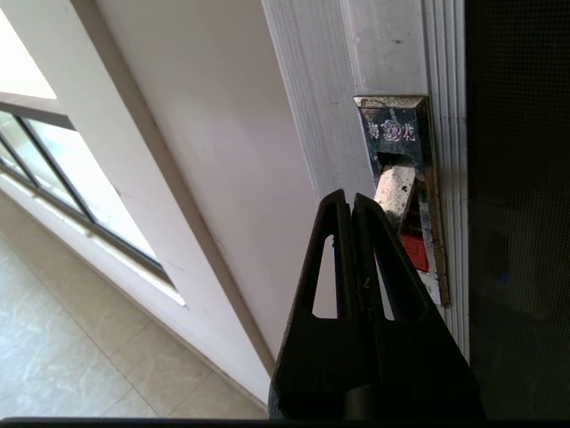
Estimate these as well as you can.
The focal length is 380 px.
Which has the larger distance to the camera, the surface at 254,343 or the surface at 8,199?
surface at 8,199

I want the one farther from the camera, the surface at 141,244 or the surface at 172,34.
surface at 141,244

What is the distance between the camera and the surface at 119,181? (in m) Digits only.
1.05

